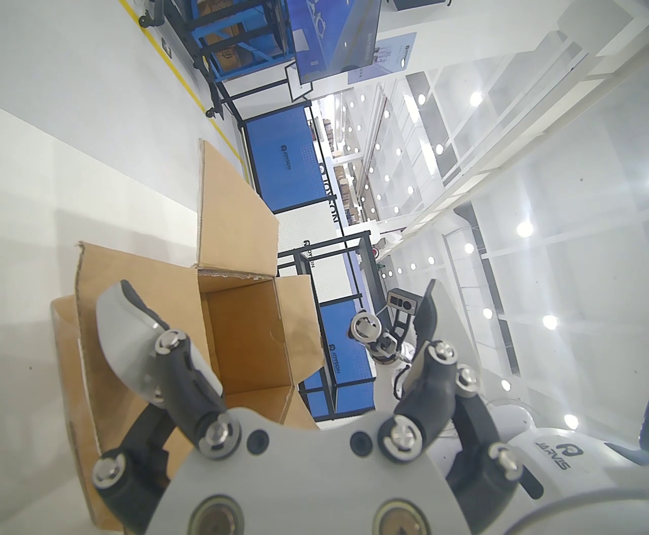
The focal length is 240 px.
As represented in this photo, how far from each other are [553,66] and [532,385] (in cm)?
499.5

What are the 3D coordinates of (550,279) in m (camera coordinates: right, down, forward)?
(3.813, 0.128, 3.629)

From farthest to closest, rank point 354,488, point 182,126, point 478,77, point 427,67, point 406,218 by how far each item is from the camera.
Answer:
1. point 406,218
2. point 478,77
3. point 427,67
4. point 182,126
5. point 354,488

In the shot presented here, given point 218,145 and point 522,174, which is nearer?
point 218,145

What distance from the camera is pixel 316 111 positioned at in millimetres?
3474

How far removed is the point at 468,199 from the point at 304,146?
342.0cm

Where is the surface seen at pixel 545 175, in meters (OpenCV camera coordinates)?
(3.636, -1.485, 3.499)

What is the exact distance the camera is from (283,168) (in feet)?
10.877

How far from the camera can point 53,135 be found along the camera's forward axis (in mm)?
803

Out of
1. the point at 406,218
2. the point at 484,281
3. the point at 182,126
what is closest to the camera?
the point at 182,126

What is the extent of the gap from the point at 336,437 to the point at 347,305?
301.8cm

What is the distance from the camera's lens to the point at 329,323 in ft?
9.916

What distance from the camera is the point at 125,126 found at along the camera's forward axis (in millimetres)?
1196

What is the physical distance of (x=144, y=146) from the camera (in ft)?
4.307

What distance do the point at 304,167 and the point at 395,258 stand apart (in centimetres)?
401.0

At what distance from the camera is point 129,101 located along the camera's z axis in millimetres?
1250

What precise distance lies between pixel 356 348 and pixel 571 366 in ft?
11.808

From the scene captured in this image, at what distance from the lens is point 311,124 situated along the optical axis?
10.893ft

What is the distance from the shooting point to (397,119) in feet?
16.009

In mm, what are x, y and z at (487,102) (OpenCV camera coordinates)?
(2868, -2752, 3705)

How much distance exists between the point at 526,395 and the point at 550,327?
1356mm

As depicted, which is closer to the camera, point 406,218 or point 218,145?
point 218,145
